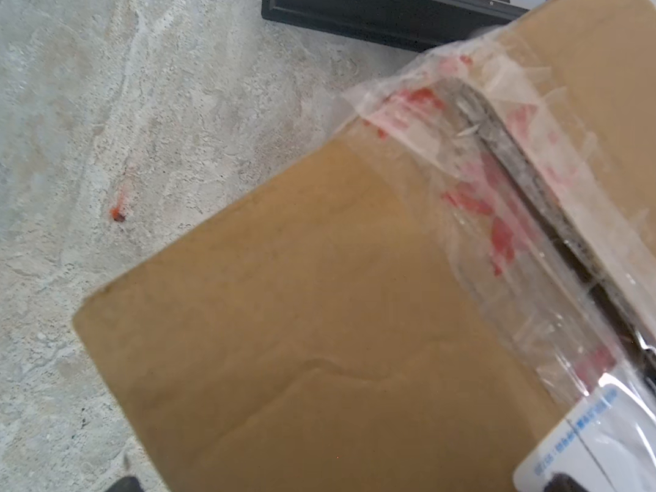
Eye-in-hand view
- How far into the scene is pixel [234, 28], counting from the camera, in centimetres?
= 25.5
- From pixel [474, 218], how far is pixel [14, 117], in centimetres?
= 23.3
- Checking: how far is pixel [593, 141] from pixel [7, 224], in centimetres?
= 24.4
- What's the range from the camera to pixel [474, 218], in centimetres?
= 9.7
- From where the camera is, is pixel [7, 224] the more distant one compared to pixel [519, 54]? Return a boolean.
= True
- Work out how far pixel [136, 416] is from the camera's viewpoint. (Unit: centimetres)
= 7.6
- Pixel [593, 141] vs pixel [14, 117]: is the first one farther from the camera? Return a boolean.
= False
